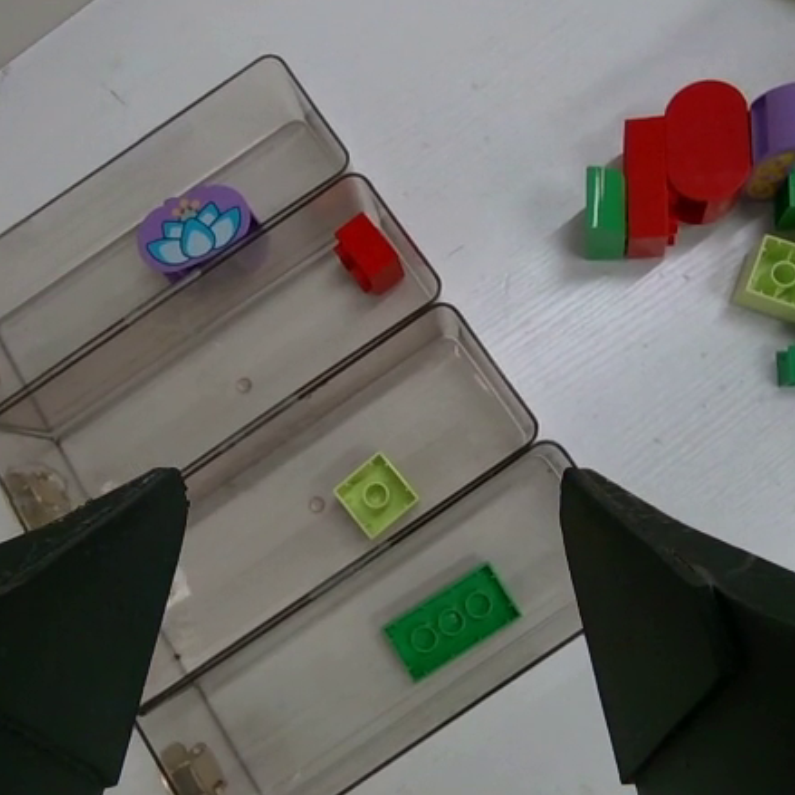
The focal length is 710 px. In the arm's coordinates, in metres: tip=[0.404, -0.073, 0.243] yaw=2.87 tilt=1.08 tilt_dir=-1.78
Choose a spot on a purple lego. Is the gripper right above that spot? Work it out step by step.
Purple lego: at (781, 133)
Where the gripper would land: (435, 518)
Offset right in the picture ≈ 0.164 m
Offset up in the picture ≈ 0.171 m
Picture right, in the arm's axes = (cos(yaw), sin(yaw)) = (cos(2.87), sin(2.87)) = (-0.963, 0.268)
Picture up, in the arm's axes = (-sin(yaw), cos(yaw)) = (-0.268, -0.963)
Move = offset right · picture right + offset up · picture up = 0.164 · (-0.963, 0.268) + 0.171 · (-0.268, -0.963) = (-0.204, -0.121) m
New position = tip + move = (0.404, -0.073) + (-0.204, -0.121) = (0.200, -0.194) m
Length of the move = √((-0.204)² + (-0.121)²) = 0.237 m
Lined up (within 0.02 m)? 0.237 ≥ 0.02, so no
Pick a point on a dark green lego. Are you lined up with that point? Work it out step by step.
Dark green lego: at (475, 605)
Where the gripper would land: (435, 518)
Offset right in the picture ≈ 0.018 m
Offset up in the picture ≈ -0.043 m
Picture right, in the arm's axes = (cos(yaw), sin(yaw)) = (cos(2.87), sin(2.87)) = (-0.963, 0.268)
Picture up, in the arm's axes = (-sin(yaw), cos(yaw)) = (-0.268, -0.963)
Move = offset right · picture right + offset up · picture up = 0.018 · (-0.963, 0.268) + (-0.043) · (-0.268, -0.963) = (-0.006, 0.046) m
New position = tip + move = (0.404, -0.073) + (-0.006, 0.046) = (0.398, -0.027) m
Length of the move = √((-0.006)² + 0.046²) = 0.046 m
Lined up (within 0.02 m)? 0.046 ≥ 0.02, so no
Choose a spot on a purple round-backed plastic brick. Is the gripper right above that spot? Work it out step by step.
Purple round-backed plastic brick: at (198, 196)
Where the gripper would land: (435, 518)
Offset right in the picture ≈ -0.123 m
Offset up in the picture ≈ 0.170 m
Picture right, in the arm's axes = (cos(yaw), sin(yaw)) = (cos(2.87), sin(2.87)) = (-0.963, 0.268)
Picture up, in the arm's axes = (-sin(yaw), cos(yaw)) = (-0.268, -0.963)
Move = offset right · picture right + offset up · picture up = -0.123 · (-0.963, 0.268) + 0.170 · (-0.268, -0.963) = (0.073, -0.197) m
New position = tip + move = (0.404, -0.073) + (0.073, -0.197) = (0.477, -0.270) m
Length of the move = √(0.073² + (-0.197)²) = 0.210 m
Lined up (within 0.02 m)? 0.210 ≥ 0.02, so no
